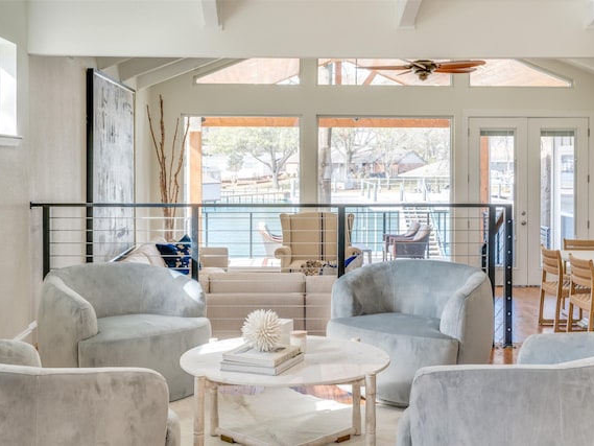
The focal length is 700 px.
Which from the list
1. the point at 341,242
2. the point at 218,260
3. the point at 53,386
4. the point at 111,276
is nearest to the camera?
the point at 53,386

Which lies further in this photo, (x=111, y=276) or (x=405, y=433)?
(x=111, y=276)

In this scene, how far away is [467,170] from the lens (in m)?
8.71

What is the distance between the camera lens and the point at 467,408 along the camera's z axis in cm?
204

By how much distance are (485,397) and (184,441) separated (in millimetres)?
1651

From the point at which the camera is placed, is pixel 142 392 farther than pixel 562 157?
No

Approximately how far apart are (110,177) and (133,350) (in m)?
3.16

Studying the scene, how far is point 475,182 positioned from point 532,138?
2.92 feet

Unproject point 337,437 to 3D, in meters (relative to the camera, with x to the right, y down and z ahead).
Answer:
(0.18, 0.96, 3.16)

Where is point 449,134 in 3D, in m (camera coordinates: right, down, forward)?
(1.90, -1.11, 8.76)

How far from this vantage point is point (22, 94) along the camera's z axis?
4.63 metres

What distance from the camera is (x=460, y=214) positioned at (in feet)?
28.5

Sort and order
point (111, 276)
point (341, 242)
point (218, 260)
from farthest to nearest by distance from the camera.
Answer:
point (218, 260) → point (341, 242) → point (111, 276)

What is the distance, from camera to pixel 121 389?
2010mm

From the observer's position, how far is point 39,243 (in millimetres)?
5037

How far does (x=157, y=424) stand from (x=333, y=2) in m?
3.71

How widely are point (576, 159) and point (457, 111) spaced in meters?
1.59

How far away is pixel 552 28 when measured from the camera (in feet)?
16.5

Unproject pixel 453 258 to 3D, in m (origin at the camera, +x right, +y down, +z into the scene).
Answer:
(1.93, 0.44, 8.67)

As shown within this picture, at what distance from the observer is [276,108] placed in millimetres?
8649

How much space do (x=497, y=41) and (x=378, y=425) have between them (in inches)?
118

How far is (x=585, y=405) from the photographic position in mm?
1999

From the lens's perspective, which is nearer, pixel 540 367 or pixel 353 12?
pixel 540 367
